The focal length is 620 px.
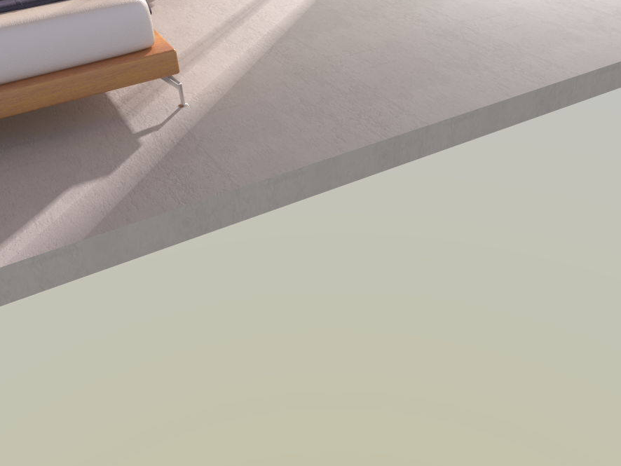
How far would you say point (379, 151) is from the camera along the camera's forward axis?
2.93 metres

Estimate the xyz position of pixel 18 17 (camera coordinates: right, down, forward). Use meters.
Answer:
(-1.31, -0.97, 2.75)

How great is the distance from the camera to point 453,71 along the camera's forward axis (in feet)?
11.3

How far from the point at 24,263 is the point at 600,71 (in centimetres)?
305

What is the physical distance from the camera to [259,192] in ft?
8.88

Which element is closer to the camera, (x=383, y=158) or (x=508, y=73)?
(x=383, y=158)

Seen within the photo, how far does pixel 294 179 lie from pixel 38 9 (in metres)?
1.41

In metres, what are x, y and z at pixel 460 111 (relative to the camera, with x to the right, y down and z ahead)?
(0.74, -0.60, 3.10)

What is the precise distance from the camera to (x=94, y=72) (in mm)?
2922

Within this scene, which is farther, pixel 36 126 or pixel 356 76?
pixel 356 76

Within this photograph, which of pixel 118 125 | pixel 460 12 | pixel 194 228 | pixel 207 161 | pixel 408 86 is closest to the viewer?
pixel 194 228

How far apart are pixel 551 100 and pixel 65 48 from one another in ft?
8.14

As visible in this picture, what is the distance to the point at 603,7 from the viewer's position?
4.13 metres

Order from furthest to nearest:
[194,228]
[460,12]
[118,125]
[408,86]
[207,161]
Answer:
[460,12] → [408,86] → [118,125] → [207,161] → [194,228]

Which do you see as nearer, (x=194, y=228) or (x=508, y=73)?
(x=194, y=228)

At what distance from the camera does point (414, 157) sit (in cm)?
307

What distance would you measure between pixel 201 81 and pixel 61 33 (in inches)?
33.8

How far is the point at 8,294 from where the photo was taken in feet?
7.76

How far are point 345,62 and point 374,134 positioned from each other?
0.86m

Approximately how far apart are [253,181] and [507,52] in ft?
6.13

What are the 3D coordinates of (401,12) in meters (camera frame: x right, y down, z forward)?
(0.62, -1.48, 4.20)

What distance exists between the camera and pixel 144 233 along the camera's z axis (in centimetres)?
252

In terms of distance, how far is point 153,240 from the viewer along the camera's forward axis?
2.56 m
